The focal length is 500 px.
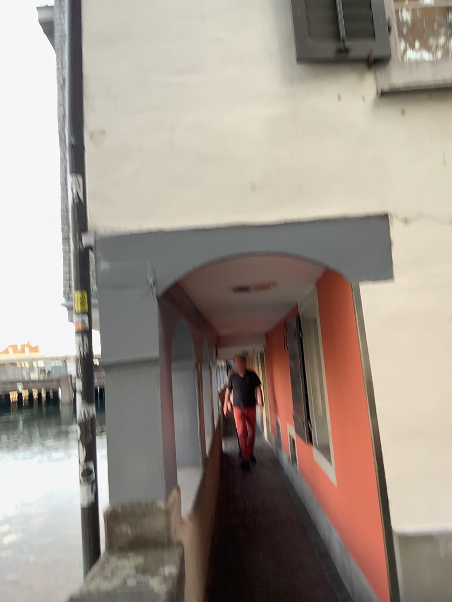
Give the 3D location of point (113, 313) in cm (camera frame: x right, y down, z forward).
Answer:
(-63, 7, 276)

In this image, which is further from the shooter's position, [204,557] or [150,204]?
[204,557]

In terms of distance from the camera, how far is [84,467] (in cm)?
274

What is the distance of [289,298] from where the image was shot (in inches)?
189

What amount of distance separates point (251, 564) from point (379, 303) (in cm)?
249

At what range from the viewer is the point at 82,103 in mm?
2916

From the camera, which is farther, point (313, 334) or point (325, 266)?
point (313, 334)

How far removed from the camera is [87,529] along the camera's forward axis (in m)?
2.68

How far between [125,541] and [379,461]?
1.35 meters

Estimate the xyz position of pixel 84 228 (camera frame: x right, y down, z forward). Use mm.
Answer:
(-802, -402, 2836)

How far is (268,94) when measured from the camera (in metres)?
2.88

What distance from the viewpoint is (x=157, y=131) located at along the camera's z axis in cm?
288

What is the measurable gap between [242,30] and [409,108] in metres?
1.06

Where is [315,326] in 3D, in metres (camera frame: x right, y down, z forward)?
(0.82, 0.26, 4.68)

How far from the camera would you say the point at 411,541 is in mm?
2520

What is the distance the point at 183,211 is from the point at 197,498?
2110mm

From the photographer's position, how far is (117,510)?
2.62 meters

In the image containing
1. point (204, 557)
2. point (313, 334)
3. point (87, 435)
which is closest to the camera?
point (87, 435)

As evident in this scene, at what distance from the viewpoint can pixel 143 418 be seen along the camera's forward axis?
2.70 meters

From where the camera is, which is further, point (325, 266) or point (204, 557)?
point (204, 557)

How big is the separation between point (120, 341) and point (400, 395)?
1.52m

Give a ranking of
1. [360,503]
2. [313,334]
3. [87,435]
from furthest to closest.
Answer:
[313,334], [360,503], [87,435]

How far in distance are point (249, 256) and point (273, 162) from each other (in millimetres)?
548
